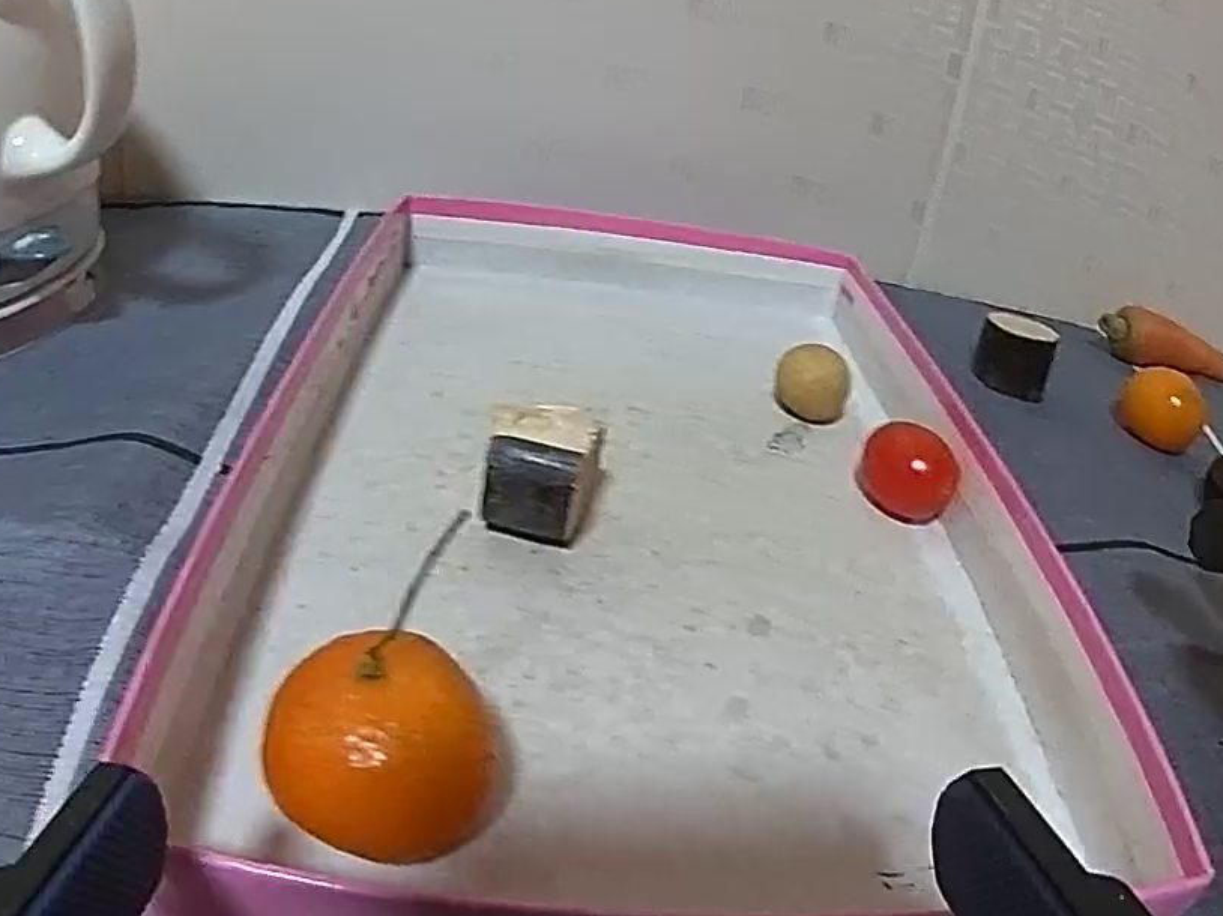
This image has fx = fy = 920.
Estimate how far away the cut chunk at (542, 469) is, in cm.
22.2
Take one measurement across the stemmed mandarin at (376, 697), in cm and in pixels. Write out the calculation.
Real span ≈ 3.5 cm
Endpoints: (266, 715), (475, 682)
Span in the image = √((475 − 266)² + (715 − 682)²) = 212 px
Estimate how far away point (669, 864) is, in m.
0.155
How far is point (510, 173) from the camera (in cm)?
40.3
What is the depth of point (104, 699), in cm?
16.7
